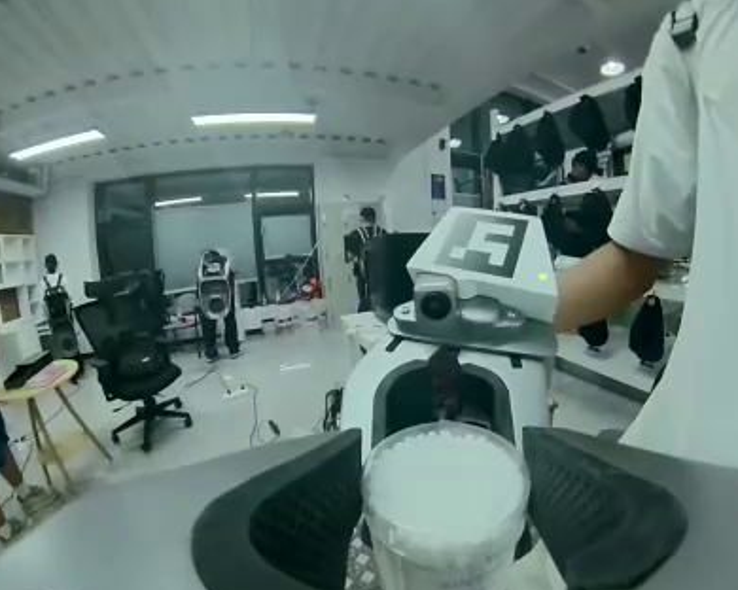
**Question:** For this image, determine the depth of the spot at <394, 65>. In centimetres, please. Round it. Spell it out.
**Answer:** two hundred twenty-one centimetres

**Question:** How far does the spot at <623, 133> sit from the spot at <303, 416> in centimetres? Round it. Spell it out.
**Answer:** two hundred sixty-one centimetres

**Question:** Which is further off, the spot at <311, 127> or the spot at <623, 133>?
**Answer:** the spot at <311, 127>

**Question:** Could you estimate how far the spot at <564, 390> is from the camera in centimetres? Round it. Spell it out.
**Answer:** one hundred eighty-seven centimetres

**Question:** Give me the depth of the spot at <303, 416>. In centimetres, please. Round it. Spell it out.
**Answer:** two hundred eight centimetres

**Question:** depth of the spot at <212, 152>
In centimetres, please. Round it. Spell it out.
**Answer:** three hundred ninety-four centimetres

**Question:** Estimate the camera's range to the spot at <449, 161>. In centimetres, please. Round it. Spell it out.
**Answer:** four hundred eighty-three centimetres

